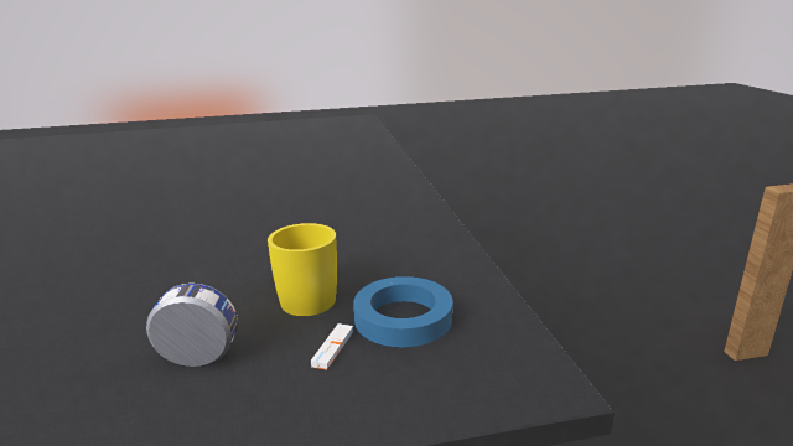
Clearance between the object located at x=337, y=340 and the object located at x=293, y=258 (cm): 4.2
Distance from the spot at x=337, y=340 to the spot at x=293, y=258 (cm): 10.5
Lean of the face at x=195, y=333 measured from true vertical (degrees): 0
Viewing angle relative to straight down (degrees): 67
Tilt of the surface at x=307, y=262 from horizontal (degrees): 89
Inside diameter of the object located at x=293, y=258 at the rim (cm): 7.0
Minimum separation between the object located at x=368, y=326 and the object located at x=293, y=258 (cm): 3.1
